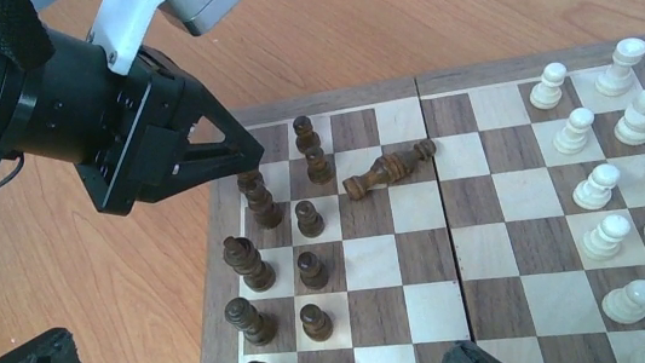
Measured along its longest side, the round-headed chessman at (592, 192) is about 2.7 centimeters.
